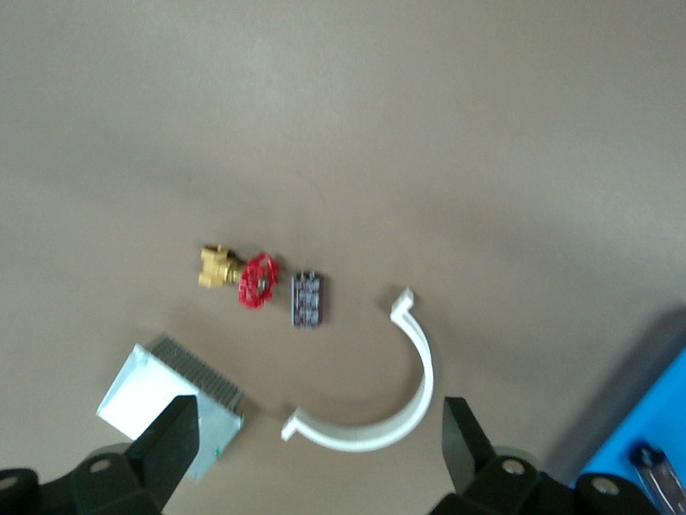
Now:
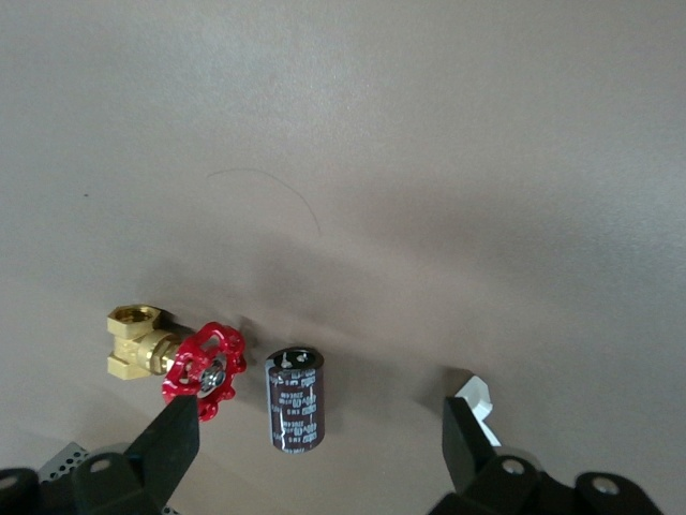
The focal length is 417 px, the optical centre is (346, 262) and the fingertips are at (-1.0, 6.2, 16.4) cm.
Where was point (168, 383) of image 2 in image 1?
[234, 290]
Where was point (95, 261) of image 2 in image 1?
[192, 217]
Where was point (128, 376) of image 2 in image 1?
[212, 283]
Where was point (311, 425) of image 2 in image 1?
[315, 313]
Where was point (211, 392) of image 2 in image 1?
[260, 293]
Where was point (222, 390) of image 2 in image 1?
[266, 292]
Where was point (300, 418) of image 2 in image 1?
[310, 309]
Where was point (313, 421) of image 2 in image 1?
[317, 311]
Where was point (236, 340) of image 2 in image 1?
[275, 264]
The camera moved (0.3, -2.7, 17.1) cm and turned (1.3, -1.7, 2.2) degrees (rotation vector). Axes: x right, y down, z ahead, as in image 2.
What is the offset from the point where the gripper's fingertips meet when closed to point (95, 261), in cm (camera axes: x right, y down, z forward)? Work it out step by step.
In image 1: (192, 217)
Lens distortion: small
Corrected for the turn = (192, 217) rotated by (-1.3, 1.7, -2.2) degrees = (205, 233)
Shift in x = 205 - 95 = 110 px
Pixels from centre = 205 - 346 = -141 px
Depth = (focal length × move right - pixels from centre × move ahead) / shift = (417 × 0.3 - (-141) × 17.1) / 110 = (125.1 - (-2411.1)) / 110 = 2536.2 / 110 = 23.1 cm
Right of the camera = (x - centre x) × depth / focal length = (95 - 346) × 23.1 / 417 = -13.9 cm
Down from the camera = (y - centre y) × depth / focal length = (261 - 262) × 23.1 / 417 = -0.1 cm
Offset = (right, down, depth) - fingertips = (-13.9, -0.1, 23.1) - (-1.0, 6.2, 16.4) = (-12.9, -6.3, 6.7) cm
Between the fingers? no
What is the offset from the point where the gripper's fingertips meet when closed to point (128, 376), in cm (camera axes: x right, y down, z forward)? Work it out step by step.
In image 1: (212, 283)
Lens distortion: small
Corrected for the turn = (212, 283) rotated by (-1.3, 1.7, -2.2) degrees = (226, 297)
Shift in x = 226 - 128 = 98 px
Pixels from centre = 226 - 346 = -120 px
Depth = (focal length × move right - pixels from centre × move ahead) / shift = (417 × 0.3 - (-120) × 17.1) / 98 = (125.1 - (-2052)) / 98 = 2177.1 / 98 = 22.2 cm
Right of the camera ≈ -11.8 cm
Down from the camera ≈ 6.1 cm
Offset = (right, down, depth) - fingertips = (-11.8, 6.1, 22.2) - (-1.0, 6.2, 16.4) = (-10.8, -0.1, 5.8) cm
Between the fingers? no
